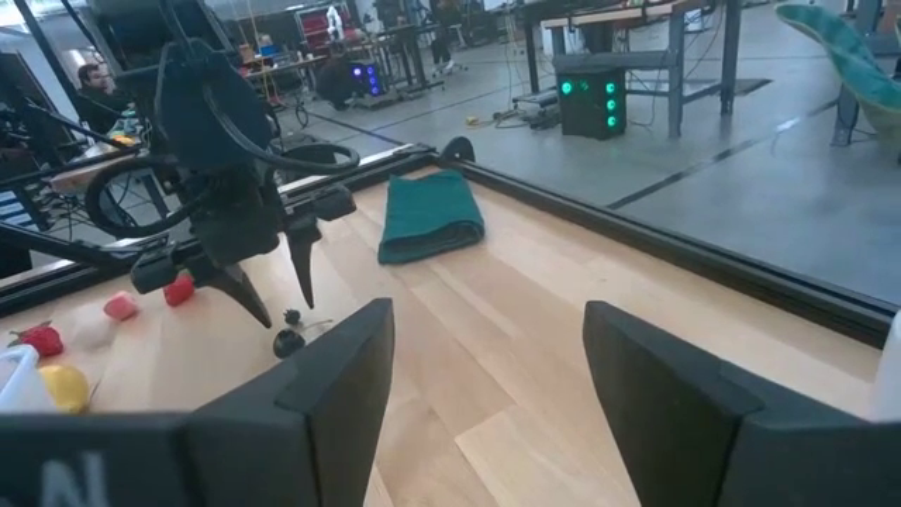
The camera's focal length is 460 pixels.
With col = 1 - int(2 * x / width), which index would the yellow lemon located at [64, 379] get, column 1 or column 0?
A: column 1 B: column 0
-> A: column 1
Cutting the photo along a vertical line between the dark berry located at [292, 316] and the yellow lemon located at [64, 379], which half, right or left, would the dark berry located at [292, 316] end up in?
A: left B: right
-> B: right
